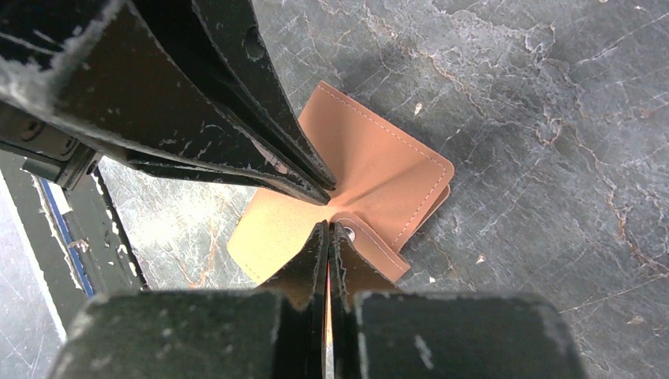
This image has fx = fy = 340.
distance camera the point at column 336, row 30
[A] 1.8 in [B] 3.4 in [C] 6.6 in [D] 12.5 in
[C]
What distance is the point at column 658, row 230 from the camera at?
[A] 4.9 in [B] 7.2 in
[A]
Could you tell me how far apart the point at column 26, row 305 and the point at column 161, row 187 really are?
[A] 8.7 in [B] 18.2 in
[A]
distance camera the point at column 327, row 87
[A] 15.6 in [B] 9.8 in [C] 6.2 in [D] 24.7 in
[C]
How far back from the lens is the point at column 26, row 305?
[A] 12.5 in [B] 3.1 in [C] 1.5 in [D] 6.2 in
[A]
